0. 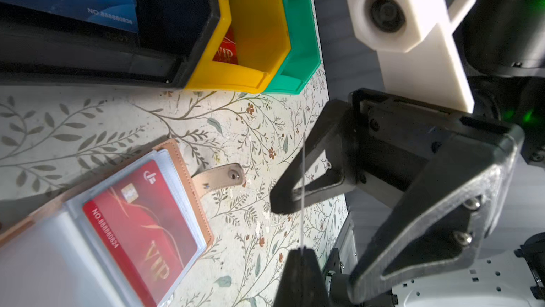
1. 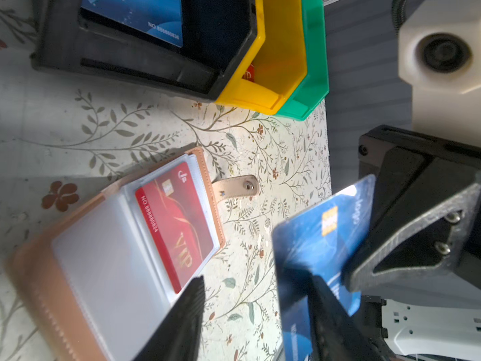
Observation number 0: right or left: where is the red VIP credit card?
left
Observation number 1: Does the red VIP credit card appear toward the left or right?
left
